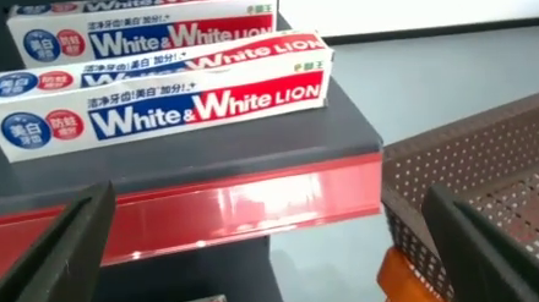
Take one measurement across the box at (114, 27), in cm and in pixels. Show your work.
Physical size ≈ 21.2 cm
Endpoints: (14, 37), (276, 11)
Apparent size = √((276 - 14)² + (37 - 11)²) = 263 px
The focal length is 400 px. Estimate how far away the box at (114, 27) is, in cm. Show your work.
Distance from the camera = focal length × physical size / apparent size = 400 × 21.2 / 263 = 32.2 cm
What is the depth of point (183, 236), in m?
0.257
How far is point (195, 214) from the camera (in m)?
0.254
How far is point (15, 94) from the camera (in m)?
0.236
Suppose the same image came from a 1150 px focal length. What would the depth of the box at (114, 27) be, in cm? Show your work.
Distance from the camera = focal length × physical size / apparent size = 1150 × 21.2 / 263 = 92.7 cm
